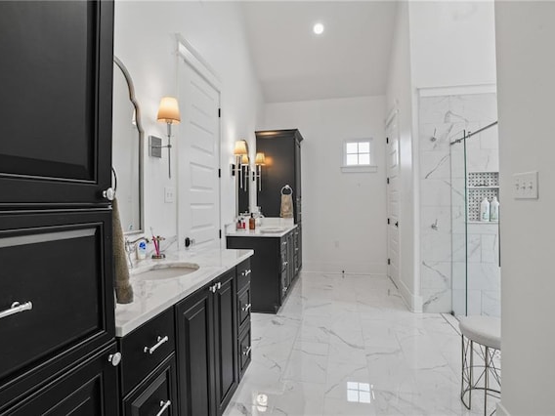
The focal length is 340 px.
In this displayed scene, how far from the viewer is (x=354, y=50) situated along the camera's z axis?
5206 millimetres

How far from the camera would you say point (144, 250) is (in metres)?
2.08

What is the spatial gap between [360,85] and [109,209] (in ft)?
17.9

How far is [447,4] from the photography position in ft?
11.8

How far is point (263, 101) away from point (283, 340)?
168 inches

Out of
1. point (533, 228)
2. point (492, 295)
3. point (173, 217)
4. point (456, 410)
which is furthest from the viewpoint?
point (492, 295)

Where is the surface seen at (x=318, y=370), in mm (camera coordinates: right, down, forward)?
(304, 1219, 2528)

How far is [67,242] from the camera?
804 millimetres

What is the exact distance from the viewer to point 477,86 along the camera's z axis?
3670 millimetres

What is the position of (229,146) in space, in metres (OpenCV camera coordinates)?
(-0.58, -0.74, 4.05)

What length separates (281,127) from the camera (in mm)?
6160

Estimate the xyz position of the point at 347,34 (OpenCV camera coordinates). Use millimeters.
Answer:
(1036, -2575, 5007)

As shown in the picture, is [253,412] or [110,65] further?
[253,412]

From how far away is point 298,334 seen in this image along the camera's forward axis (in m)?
3.23

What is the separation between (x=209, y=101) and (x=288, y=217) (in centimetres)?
227

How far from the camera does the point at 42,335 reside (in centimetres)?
73

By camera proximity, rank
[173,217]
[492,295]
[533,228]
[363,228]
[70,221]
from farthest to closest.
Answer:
[363,228] > [492,295] > [173,217] > [533,228] > [70,221]

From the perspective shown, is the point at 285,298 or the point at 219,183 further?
the point at 285,298

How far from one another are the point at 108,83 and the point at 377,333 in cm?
313

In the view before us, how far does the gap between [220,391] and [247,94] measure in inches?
163

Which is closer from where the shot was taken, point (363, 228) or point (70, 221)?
point (70, 221)

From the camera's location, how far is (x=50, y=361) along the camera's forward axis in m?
0.75

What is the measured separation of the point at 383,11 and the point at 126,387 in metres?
5.24
